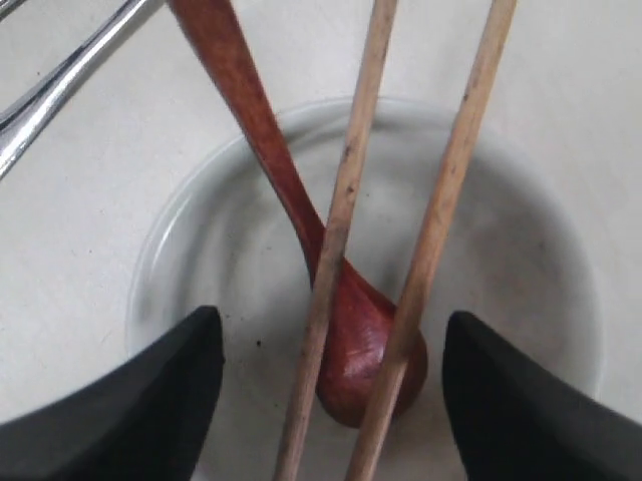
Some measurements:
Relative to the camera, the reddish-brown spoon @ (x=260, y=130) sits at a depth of 126 millimetres.
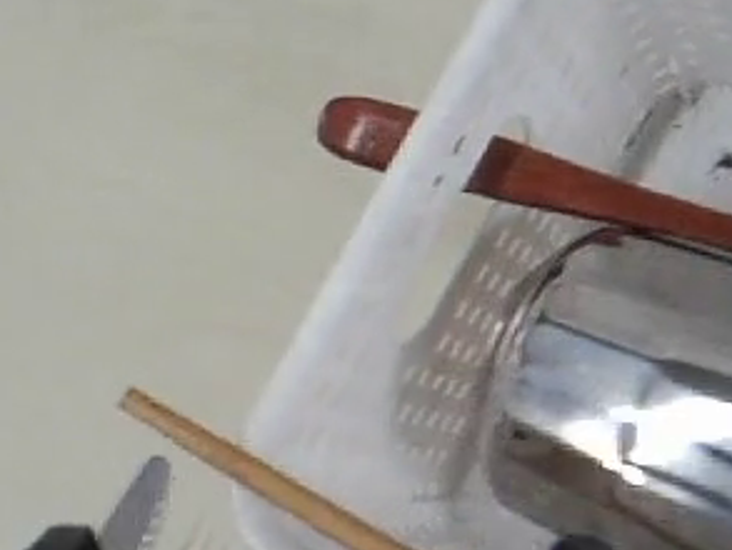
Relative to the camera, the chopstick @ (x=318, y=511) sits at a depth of 233 millimetres.
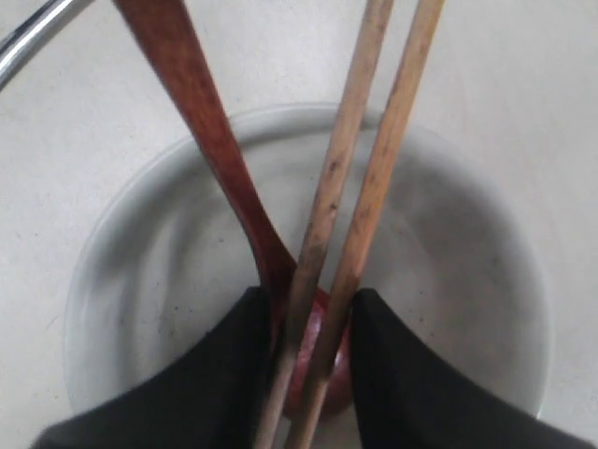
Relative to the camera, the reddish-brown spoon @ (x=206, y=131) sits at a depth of 108 millimetres.
